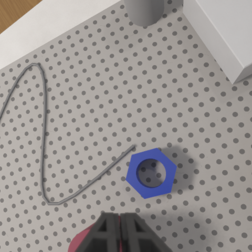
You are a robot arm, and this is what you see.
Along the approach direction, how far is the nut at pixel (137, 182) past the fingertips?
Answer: about 11.6 centimetres
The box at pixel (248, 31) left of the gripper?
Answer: no
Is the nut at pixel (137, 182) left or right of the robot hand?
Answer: right
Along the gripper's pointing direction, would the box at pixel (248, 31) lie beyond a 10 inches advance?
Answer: no
